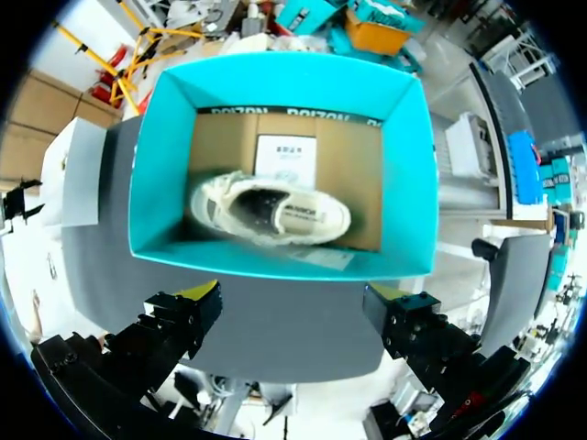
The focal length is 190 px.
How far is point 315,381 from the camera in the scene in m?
0.35

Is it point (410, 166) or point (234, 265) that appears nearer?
point (234, 265)

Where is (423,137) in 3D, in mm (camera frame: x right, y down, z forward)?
(181, -111, 212)

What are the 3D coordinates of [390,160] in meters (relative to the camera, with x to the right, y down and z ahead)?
(0.175, -0.102, 0.314)

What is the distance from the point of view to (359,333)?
35.2 centimetres

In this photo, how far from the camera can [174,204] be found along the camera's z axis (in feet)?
0.99

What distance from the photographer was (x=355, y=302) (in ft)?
1.15

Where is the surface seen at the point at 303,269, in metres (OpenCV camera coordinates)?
(0.010, 0.058, 0.213)

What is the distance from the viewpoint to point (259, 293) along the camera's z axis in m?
0.35

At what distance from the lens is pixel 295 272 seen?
20.2cm

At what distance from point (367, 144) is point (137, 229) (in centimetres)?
41.3

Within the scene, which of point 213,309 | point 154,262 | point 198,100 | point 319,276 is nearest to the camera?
point 213,309

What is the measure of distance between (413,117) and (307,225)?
0.801 ft

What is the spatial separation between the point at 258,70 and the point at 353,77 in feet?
0.47

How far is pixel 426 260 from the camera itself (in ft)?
0.67

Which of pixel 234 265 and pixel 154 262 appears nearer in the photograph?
pixel 234 265

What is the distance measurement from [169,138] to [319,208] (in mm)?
282

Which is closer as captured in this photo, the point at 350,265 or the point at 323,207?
the point at 350,265

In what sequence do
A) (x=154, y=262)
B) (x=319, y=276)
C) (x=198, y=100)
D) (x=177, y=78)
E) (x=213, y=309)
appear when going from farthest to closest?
(x=154, y=262)
(x=198, y=100)
(x=177, y=78)
(x=319, y=276)
(x=213, y=309)

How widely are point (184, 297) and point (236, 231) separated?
0.584ft

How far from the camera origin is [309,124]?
341 mm

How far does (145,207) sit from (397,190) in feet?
1.29

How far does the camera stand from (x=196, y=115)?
0.33 m
